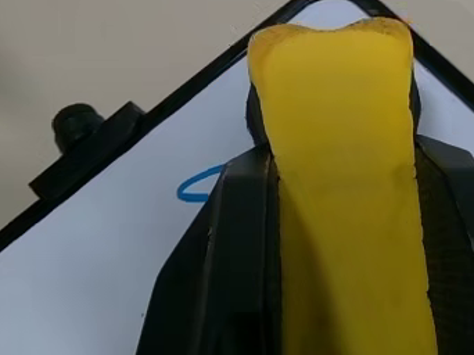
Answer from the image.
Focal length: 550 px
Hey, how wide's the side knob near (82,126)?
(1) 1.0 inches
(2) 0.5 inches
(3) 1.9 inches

(2) 0.5 inches

